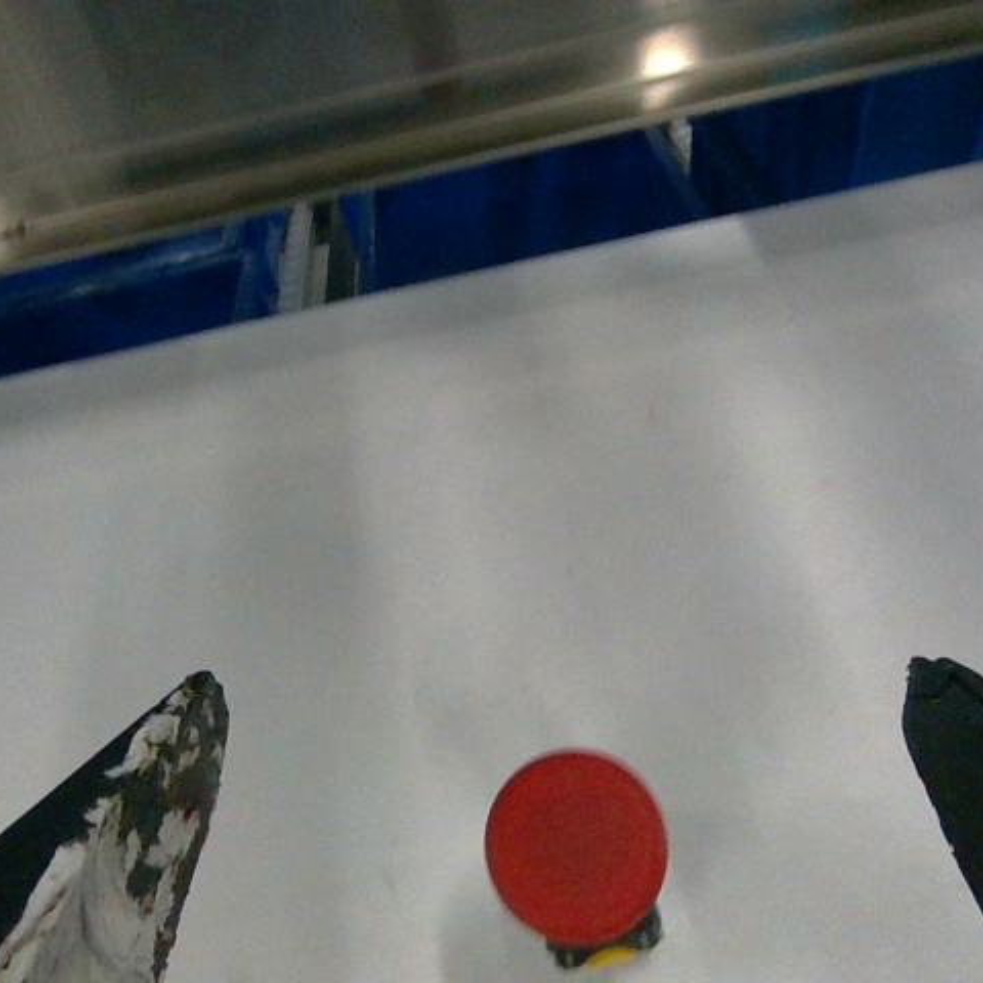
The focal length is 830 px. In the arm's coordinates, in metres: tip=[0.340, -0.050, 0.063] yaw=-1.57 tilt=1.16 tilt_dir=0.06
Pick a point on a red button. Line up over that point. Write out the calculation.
Red button: pixel (576, 844)
Where the gripper would land: (610, 858)
Gap right in the image ≈ -0.007 m
Gap up in the image ≈ 0.003 m
Image right, in the arm's axes = (cos(yaw), sin(yaw)) = (cos(-1.57), sin(-1.57)) = (0.001, -1.000)
Image up, in the arm's axes = (-sin(yaw), cos(yaw)) = (1.000, 0.001)
Move = gap right × image right + gap up × image up = -0.007 × (0.001, -1.000) + 0.003 × (1.000, 0.001) = (0.003, 0.007) m
Target = tip + move = (0.340, -0.050) + (0.003, 0.007) = (0.343, -0.043) m
Distance to move = √(0.003² + 0.007²) = 0.008 m
Lined up to begin with (within 0.02 m)? 0.008 < 0.02, so yes
